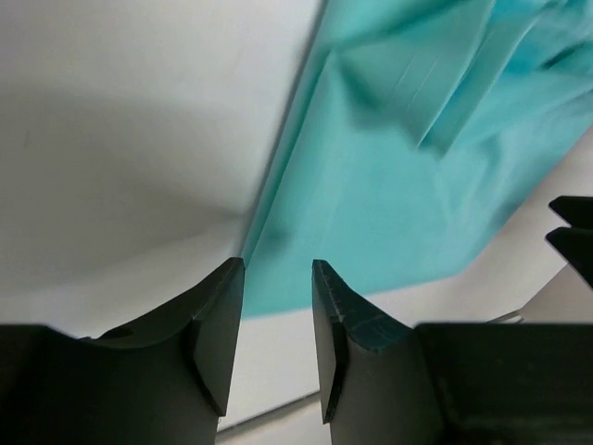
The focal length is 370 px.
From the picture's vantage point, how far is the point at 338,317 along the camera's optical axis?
0.282ft

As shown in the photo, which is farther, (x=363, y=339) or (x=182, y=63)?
(x=182, y=63)

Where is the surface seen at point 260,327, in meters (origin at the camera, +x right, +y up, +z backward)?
(-0.020, -0.070, -0.250)

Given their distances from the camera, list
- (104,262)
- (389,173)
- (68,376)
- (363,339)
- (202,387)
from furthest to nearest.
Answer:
(389,173)
(104,262)
(202,387)
(363,339)
(68,376)

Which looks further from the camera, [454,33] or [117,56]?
[454,33]

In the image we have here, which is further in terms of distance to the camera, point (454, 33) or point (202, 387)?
point (454, 33)

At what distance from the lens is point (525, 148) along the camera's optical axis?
238mm

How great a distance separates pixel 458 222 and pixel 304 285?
0.435ft

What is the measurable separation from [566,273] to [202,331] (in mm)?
798

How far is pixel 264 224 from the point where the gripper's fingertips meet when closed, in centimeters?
3.2

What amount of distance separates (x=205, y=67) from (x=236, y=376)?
241 mm

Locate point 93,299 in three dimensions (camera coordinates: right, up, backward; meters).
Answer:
(-0.087, -0.033, -0.160)

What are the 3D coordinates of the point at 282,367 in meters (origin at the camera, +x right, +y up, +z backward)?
(-0.006, -0.124, -0.319)

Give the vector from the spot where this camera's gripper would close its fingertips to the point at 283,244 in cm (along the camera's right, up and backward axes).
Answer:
(0.2, 0.7, -3.8)

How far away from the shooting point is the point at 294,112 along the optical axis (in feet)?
0.474

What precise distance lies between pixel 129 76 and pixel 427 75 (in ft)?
0.331

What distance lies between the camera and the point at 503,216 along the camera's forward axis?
314mm

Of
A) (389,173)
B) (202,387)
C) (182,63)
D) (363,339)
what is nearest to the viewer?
(363,339)

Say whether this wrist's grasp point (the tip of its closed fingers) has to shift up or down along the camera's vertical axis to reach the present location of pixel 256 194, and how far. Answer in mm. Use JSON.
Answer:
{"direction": "up", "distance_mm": 31}

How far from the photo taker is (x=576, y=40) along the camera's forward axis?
162 millimetres

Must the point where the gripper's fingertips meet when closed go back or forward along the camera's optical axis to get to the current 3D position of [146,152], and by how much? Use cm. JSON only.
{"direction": "back", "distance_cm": 2.3}

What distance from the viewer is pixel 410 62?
130mm

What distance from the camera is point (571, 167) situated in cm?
33.5

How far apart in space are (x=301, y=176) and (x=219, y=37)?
6.6 cm

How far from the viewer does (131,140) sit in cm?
12.1

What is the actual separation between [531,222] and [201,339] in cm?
41.5

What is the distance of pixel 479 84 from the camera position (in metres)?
0.142
